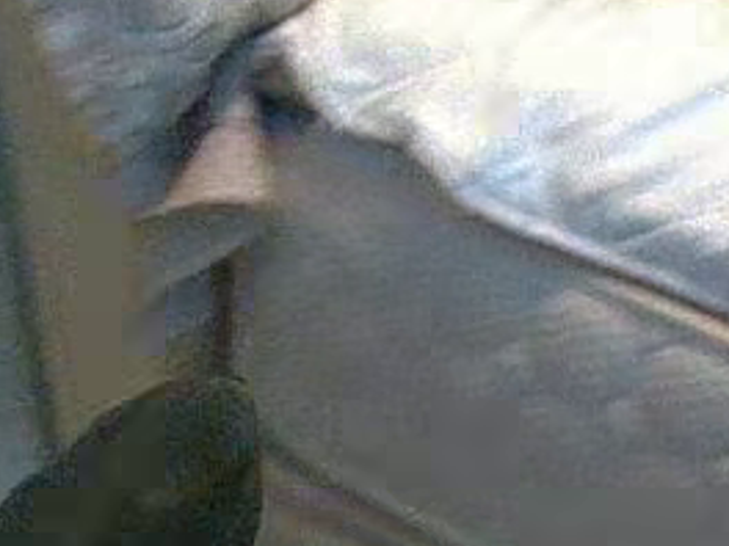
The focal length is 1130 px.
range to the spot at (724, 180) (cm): 57.5
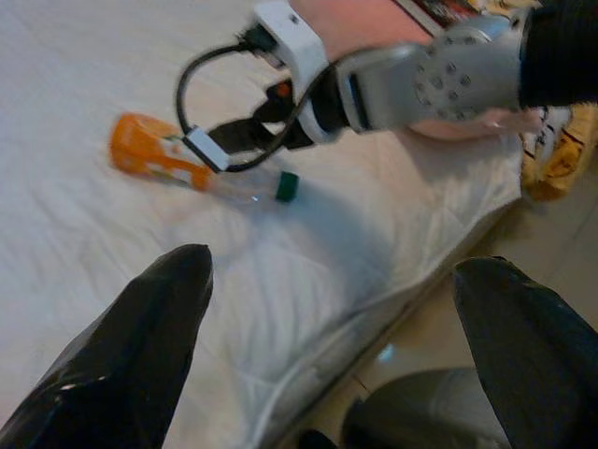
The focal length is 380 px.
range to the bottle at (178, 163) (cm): 34.8
